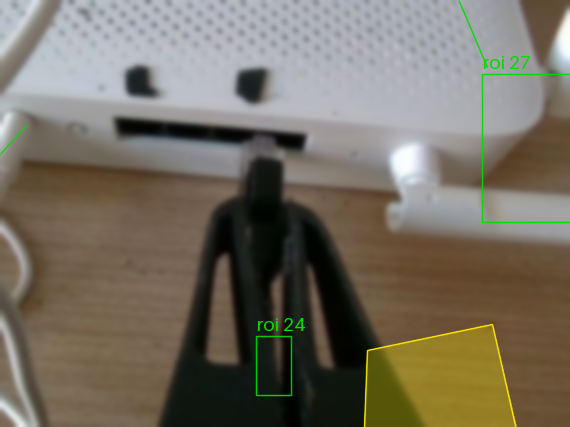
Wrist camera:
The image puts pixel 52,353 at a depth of 5.8 inches.
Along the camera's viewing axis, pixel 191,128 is 6.7 inches out.
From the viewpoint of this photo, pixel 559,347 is 6.9 inches away.
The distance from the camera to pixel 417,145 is 6.6 inches.
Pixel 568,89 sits 7.6 inches from the camera.
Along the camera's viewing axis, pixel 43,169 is 7.1 inches out.
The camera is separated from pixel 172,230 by 6.9 inches.
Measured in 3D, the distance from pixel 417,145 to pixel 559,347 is 3.2 inches.
